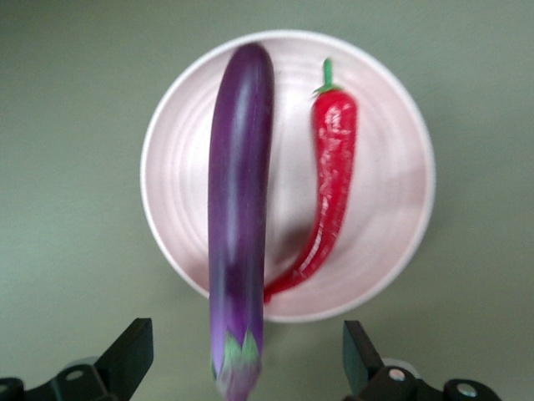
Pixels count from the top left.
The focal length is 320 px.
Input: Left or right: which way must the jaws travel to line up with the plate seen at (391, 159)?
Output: Right.
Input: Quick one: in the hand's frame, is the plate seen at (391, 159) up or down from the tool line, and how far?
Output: Up by 8.7 cm.
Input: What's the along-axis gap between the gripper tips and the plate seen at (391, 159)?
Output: 6.7 cm.
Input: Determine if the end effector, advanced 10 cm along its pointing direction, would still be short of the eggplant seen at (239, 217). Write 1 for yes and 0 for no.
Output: 0
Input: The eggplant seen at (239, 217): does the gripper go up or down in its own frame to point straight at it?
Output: Up.
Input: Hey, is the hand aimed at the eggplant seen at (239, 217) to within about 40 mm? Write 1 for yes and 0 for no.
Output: 0
